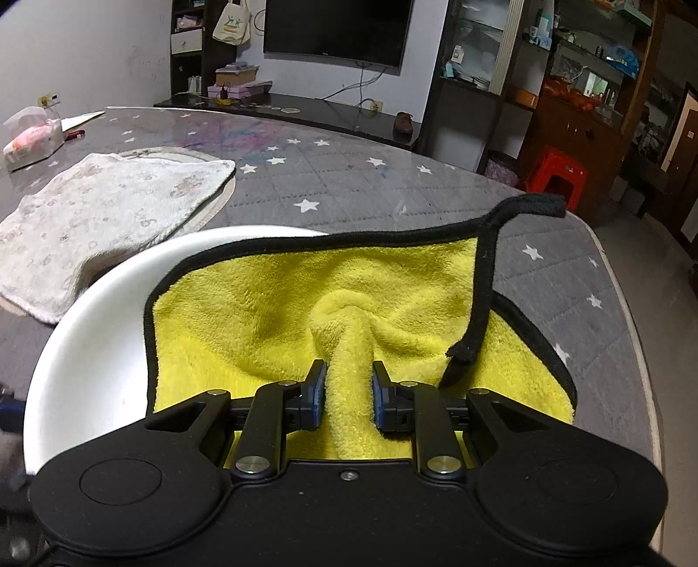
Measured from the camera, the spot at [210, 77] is 195.9 cm away.
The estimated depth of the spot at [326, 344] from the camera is 13.5 cm.
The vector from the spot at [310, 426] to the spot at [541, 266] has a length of 29.7 cm.
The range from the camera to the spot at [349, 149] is 42.9 cm.
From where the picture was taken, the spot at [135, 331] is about 15.4 cm away.
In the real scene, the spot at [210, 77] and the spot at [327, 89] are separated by 93.4 cm, point to point.
